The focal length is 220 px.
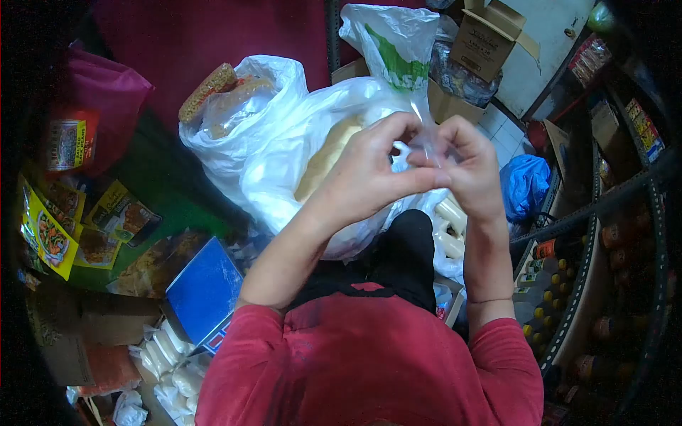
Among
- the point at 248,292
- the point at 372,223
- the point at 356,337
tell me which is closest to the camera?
the point at 356,337

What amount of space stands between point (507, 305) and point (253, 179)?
0.465m

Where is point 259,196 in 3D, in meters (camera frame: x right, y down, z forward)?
(-0.156, -0.041, 0.355)

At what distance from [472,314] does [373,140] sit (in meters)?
0.309

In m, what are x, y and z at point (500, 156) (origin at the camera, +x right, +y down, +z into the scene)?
(1.008, -0.428, 1.164)

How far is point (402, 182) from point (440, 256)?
0.545 m

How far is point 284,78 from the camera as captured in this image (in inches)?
19.30

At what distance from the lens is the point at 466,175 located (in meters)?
0.175

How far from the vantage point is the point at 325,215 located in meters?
0.193

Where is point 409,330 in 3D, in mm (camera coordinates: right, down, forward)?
(76, 141, 245)

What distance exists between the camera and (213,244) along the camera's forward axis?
1.901ft

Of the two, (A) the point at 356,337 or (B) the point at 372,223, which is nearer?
(A) the point at 356,337

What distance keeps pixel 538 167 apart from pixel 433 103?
691 mm

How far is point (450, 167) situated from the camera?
0.179 meters

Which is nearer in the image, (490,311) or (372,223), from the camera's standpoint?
(490,311)

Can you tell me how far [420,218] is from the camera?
2.064 feet

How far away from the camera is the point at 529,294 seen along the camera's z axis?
0.458 metres

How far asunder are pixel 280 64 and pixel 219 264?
1.983 feet

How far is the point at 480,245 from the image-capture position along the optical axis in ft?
0.752

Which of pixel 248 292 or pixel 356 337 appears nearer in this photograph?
pixel 356 337

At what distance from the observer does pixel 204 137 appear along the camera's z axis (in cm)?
37.3

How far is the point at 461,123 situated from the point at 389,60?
29.38 inches

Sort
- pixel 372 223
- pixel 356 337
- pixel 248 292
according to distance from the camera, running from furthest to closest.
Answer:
pixel 372 223, pixel 248 292, pixel 356 337
